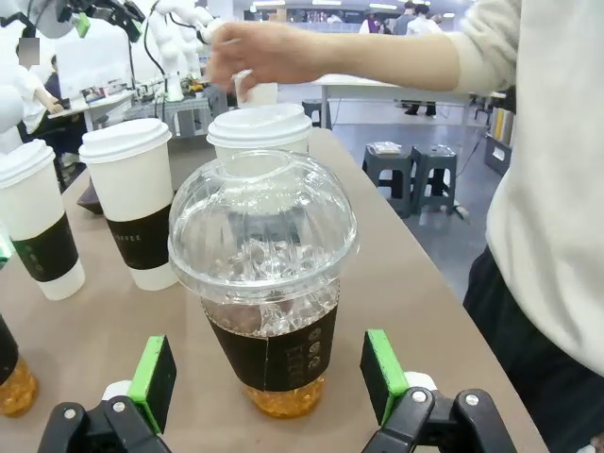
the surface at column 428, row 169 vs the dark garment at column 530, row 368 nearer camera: the dark garment at column 530, row 368
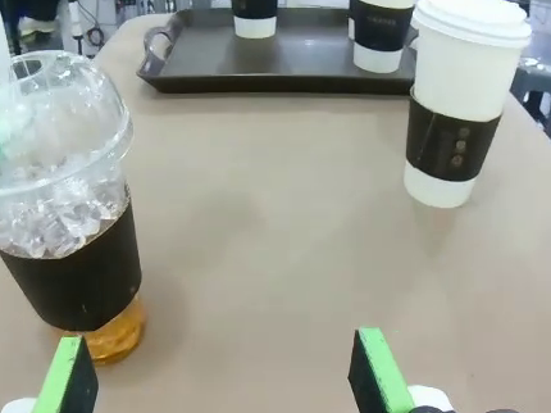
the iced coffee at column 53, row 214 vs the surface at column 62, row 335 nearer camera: the iced coffee at column 53, row 214
